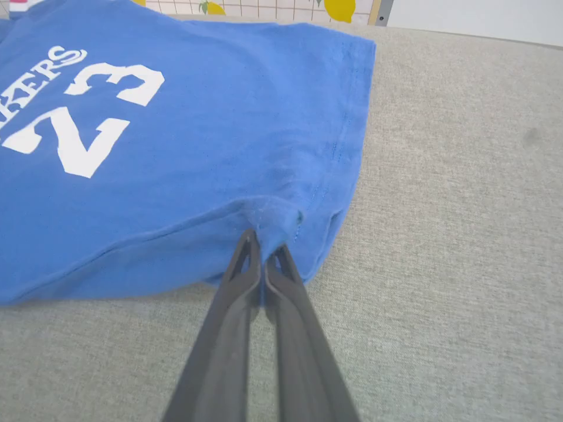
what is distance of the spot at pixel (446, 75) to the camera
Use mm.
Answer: About 272 mm.
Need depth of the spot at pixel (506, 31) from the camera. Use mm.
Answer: Roughly 814 mm.
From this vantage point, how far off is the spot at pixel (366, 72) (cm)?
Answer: Its depth is about 24.4 cm.
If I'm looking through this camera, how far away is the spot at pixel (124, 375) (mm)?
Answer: Approximately 141 mm.
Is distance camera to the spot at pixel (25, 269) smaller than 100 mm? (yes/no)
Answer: No.
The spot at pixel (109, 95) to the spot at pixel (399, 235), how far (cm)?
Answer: roughly 23.7 cm
